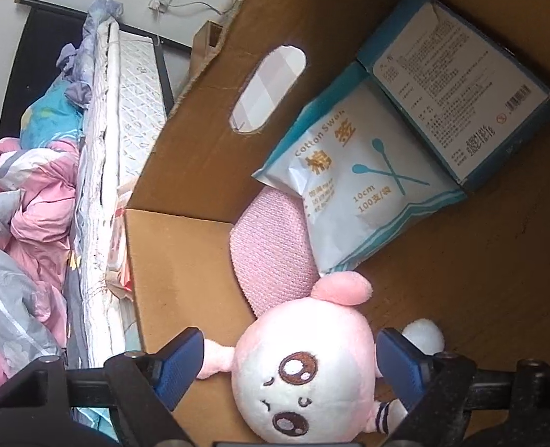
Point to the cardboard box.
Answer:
(518, 291)

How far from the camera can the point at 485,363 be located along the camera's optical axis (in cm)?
17.0

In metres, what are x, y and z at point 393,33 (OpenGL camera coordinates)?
(0.073, 0.121, -0.218)

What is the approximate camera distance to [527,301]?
15.8 centimetres

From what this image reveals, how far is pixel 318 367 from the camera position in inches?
7.27

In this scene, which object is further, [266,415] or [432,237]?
[432,237]

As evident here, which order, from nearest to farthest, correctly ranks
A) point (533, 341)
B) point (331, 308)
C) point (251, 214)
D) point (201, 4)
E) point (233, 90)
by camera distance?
point (533, 341) < point (331, 308) < point (233, 90) < point (251, 214) < point (201, 4)

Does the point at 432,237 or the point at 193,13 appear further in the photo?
the point at 193,13

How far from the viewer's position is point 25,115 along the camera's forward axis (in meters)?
1.306

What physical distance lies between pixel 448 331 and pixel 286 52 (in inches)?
7.83

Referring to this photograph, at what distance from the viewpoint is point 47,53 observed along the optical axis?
1.451 meters

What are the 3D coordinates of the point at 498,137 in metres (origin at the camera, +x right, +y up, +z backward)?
(0.105, 0.042, -0.161)

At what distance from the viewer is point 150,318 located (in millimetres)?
245

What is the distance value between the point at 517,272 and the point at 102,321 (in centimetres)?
61.6

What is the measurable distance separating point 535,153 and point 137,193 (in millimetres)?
272

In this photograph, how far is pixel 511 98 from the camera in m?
0.157

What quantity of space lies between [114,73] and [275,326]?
1.198 metres

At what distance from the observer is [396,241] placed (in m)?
0.226
